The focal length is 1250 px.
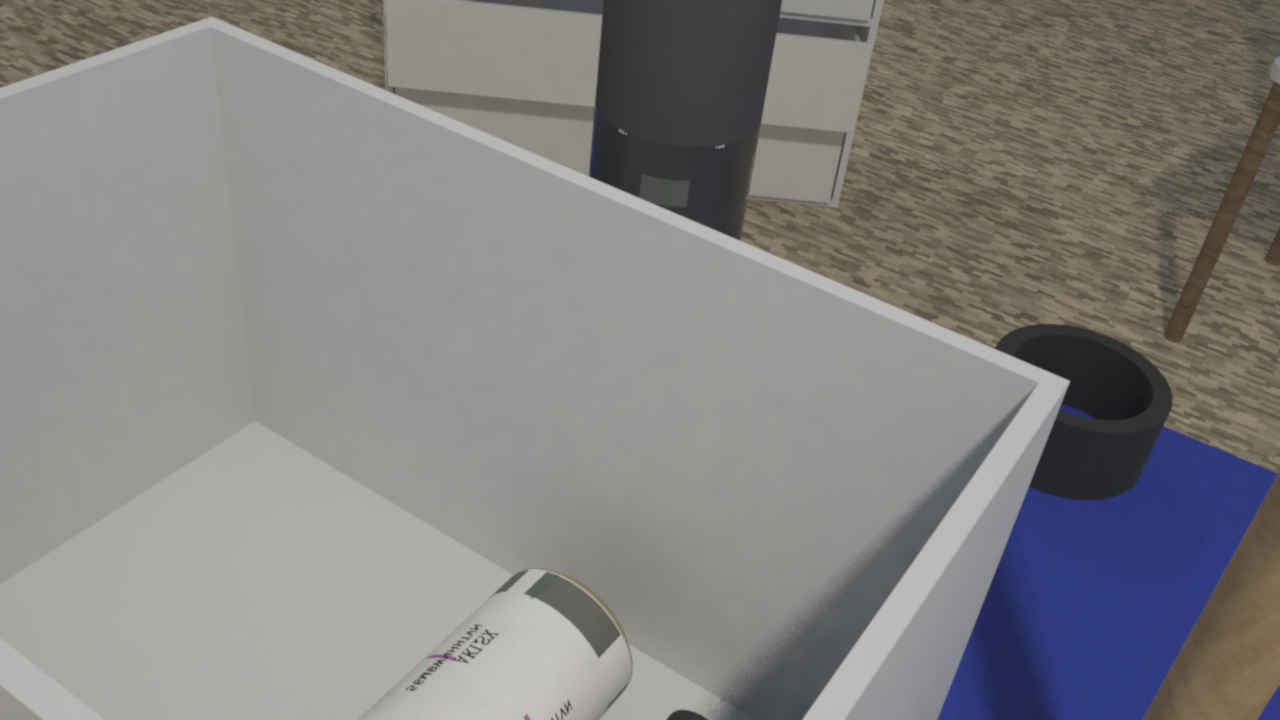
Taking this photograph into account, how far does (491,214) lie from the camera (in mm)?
480

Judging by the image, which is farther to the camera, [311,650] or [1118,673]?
[1118,673]

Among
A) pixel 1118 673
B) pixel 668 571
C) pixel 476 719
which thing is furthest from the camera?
pixel 1118 673

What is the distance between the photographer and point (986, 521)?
1.137ft

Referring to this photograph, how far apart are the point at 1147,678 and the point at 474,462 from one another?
1.072 ft

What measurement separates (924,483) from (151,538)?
0.364m

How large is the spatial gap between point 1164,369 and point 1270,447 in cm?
19.4

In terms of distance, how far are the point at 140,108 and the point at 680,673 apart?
33.0 cm

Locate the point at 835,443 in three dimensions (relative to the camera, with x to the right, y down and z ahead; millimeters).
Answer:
(68, 29, 436)

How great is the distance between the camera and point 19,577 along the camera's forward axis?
556 millimetres

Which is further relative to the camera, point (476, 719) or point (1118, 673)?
point (1118, 673)

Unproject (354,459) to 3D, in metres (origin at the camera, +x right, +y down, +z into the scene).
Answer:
(-0.141, 0.049, 0.617)

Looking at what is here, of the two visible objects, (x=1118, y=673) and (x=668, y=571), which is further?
(x=1118, y=673)

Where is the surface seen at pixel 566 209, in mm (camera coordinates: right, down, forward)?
(-27, -55, 457)

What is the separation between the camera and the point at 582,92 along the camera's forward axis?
1.990 metres

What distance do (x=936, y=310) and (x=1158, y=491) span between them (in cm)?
129.5

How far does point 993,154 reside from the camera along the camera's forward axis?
2.417 meters

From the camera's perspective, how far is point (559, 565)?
562 millimetres

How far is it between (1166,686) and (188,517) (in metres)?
0.432

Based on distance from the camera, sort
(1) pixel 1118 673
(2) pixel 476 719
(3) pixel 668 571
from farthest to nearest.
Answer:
(1) pixel 1118 673, (3) pixel 668 571, (2) pixel 476 719

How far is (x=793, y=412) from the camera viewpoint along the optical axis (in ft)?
1.445

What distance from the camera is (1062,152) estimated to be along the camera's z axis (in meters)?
2.455

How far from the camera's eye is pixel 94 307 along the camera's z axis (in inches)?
20.96
